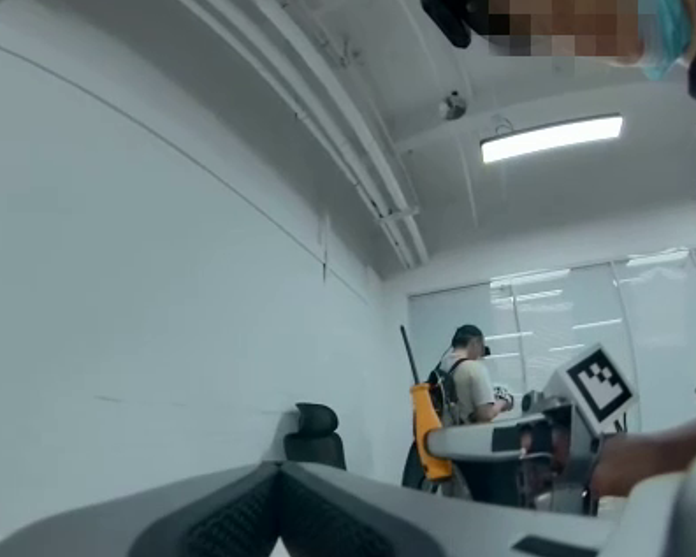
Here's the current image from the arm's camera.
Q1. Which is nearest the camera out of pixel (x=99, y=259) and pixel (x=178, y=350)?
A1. pixel (x=99, y=259)

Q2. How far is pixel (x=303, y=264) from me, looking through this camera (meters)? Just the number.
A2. 1.75

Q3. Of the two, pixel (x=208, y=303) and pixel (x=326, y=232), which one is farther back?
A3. pixel (x=326, y=232)

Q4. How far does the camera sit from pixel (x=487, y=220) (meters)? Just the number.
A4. 3.04

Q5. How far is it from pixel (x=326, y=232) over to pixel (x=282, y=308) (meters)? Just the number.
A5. 0.96

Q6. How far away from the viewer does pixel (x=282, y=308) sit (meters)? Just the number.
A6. 1.43

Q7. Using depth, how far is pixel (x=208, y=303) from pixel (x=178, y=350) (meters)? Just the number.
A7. 0.25

